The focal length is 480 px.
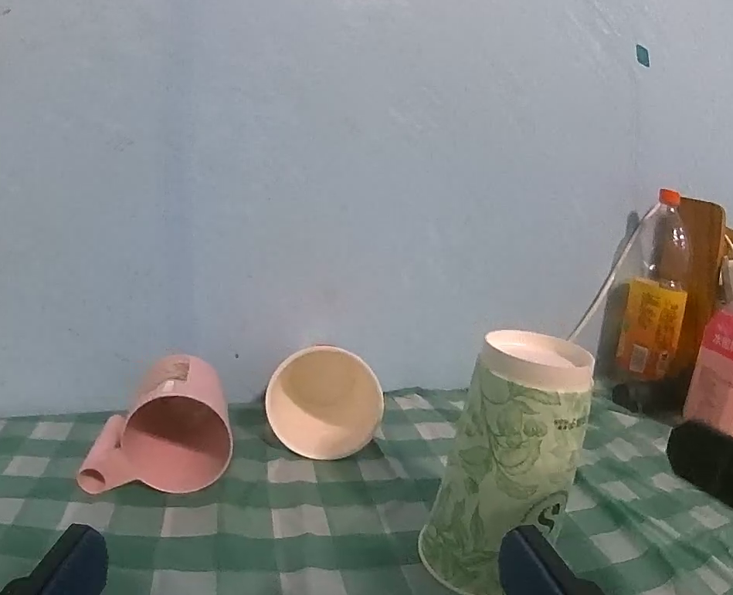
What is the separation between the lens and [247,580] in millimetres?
211

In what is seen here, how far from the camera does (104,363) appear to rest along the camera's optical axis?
376mm

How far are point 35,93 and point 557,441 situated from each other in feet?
1.488

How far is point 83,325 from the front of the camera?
1.192ft

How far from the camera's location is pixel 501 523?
20.8cm

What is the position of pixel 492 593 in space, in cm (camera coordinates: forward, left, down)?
(21.2, -7.3, 15.3)

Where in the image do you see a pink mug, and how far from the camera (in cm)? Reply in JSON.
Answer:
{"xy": [169, 427], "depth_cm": 34.5}

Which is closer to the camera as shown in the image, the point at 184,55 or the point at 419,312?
the point at 184,55

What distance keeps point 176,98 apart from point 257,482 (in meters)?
0.319

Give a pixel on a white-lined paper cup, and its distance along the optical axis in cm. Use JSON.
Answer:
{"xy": [326, 400], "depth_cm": 37.9}

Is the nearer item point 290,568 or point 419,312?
point 290,568

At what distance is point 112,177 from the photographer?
0.351m

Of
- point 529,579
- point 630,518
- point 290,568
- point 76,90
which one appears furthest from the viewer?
point 76,90

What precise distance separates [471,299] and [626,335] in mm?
245

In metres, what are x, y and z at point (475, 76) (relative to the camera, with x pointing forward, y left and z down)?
(0.452, -0.118, -0.235)

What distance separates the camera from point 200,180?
380 mm

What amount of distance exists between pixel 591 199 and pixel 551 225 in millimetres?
79

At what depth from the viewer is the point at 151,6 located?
330 mm

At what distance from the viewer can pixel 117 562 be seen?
204mm
